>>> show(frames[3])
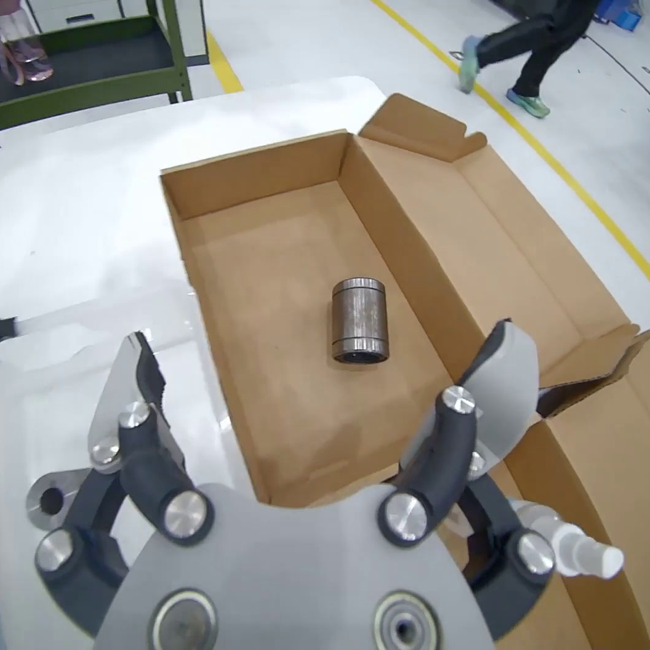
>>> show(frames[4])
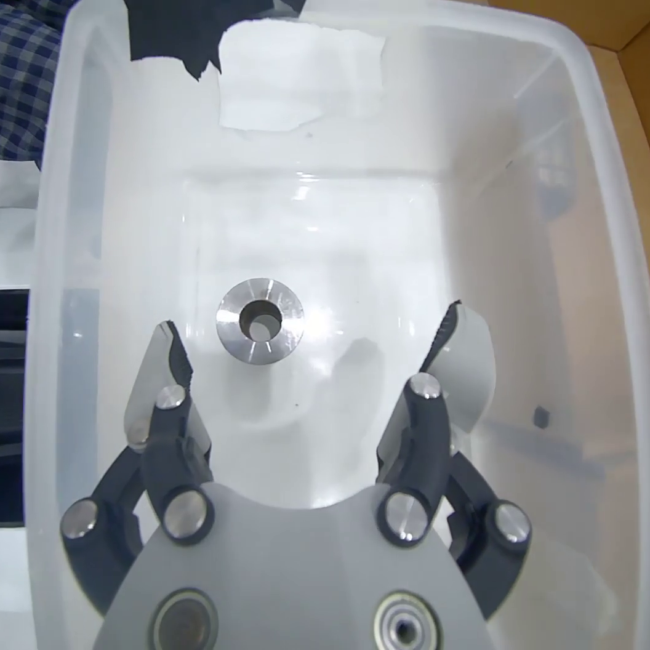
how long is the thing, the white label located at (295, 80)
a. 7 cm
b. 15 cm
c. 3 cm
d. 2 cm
a
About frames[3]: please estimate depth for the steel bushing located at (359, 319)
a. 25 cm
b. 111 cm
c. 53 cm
a
